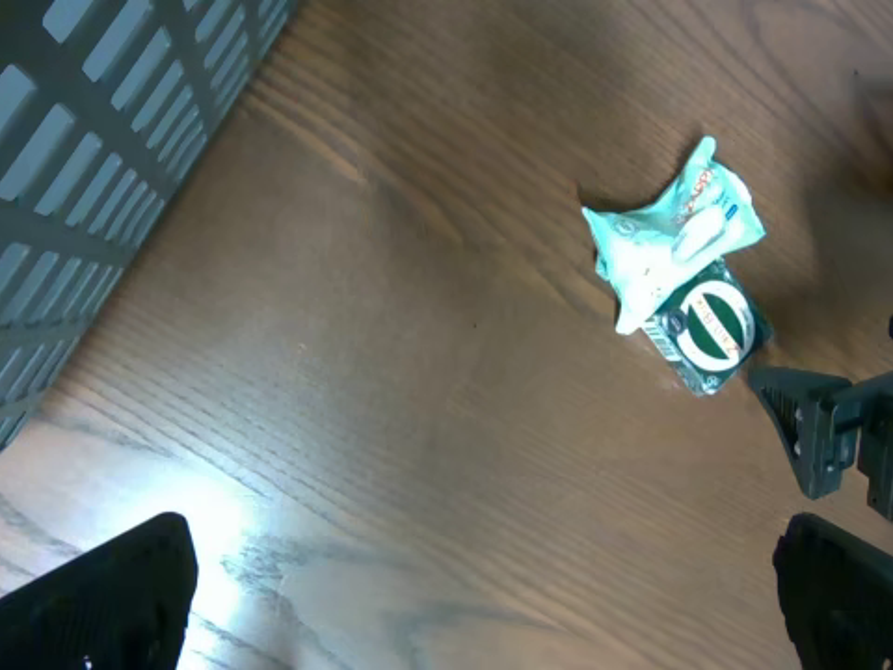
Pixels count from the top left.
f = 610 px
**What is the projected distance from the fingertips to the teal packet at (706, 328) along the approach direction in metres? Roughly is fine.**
0.27 meters

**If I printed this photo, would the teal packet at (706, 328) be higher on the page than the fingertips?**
yes

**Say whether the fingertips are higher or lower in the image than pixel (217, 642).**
higher

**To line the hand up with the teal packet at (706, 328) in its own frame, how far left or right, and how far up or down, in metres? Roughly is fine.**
0.14 meters right / 0.09 meters down

